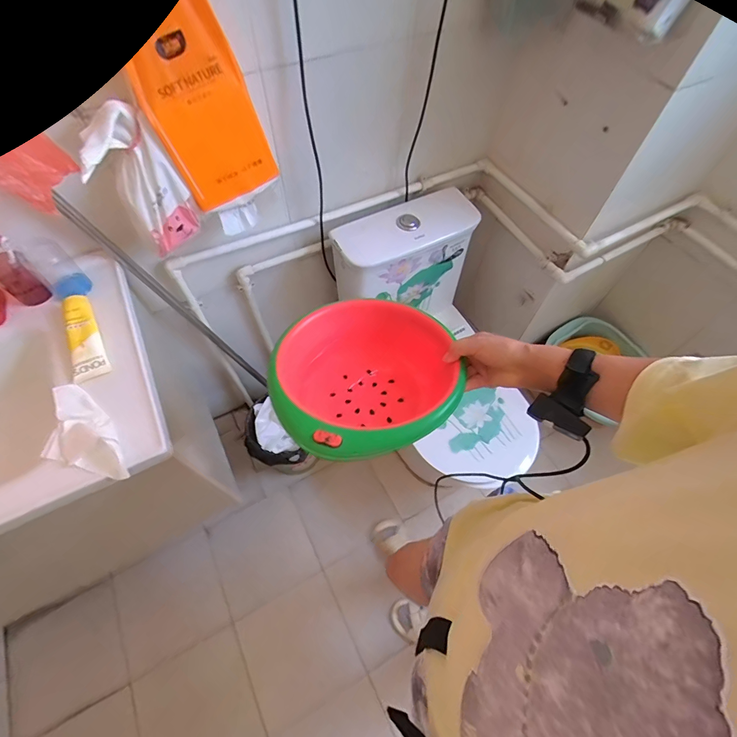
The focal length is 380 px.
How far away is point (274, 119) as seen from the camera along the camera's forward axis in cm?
75.1

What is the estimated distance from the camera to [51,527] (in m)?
1.122

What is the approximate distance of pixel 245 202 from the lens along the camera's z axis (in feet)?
2.438

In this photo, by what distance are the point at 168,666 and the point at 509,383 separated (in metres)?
1.297

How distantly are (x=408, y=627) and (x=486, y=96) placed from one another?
58.26 inches

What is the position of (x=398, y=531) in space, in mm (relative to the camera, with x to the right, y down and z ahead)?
(98, 535, 1246)

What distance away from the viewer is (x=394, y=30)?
2.572 feet

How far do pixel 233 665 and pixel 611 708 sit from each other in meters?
1.292

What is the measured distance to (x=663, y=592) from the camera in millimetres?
192

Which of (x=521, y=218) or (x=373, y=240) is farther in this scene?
(x=521, y=218)

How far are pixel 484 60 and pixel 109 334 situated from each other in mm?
1001

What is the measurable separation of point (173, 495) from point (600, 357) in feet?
4.378

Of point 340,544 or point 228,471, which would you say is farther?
point 340,544

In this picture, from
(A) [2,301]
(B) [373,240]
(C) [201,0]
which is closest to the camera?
(C) [201,0]

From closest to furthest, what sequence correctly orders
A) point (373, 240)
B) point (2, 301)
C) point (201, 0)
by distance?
1. point (201, 0)
2. point (2, 301)
3. point (373, 240)

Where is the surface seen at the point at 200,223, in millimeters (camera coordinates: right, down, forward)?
(-336, -290, 757)

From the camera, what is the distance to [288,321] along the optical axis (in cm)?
119.9

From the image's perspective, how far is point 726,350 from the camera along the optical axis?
1.342 meters

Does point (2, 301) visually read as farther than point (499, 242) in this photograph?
No

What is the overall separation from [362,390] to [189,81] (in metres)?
0.550

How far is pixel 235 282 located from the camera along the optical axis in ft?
3.312

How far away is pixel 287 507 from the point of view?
1.344 metres

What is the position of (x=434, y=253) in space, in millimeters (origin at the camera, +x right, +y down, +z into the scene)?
(182, -317, 1040)
